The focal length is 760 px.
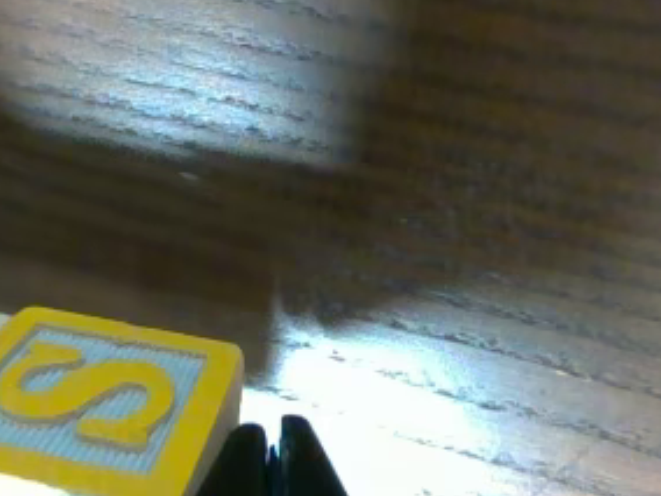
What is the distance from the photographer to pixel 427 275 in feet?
0.347

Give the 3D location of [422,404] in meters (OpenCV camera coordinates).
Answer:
(0.013, 0.022, 0.113)

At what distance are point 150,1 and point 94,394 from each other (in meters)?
0.051

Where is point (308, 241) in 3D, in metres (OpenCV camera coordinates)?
(-0.003, -0.001, 0.106)

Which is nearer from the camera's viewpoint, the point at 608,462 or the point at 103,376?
the point at 103,376

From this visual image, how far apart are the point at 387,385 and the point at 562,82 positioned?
4.8 cm

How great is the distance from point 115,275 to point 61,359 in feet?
0.090

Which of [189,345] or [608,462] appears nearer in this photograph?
[189,345]

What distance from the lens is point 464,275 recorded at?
0.345 ft

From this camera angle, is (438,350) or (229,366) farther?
(438,350)

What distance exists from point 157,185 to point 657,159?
6.5 cm

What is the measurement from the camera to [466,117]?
3.83 inches

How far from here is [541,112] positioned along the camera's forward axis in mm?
96

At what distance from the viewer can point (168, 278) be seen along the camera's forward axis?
11.1 centimetres

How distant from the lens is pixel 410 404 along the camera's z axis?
0.372 ft

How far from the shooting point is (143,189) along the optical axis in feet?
0.349

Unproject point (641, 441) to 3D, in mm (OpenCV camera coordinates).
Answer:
(42, 26, 110)

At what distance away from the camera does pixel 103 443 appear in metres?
0.077

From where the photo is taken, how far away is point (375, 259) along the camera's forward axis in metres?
0.106
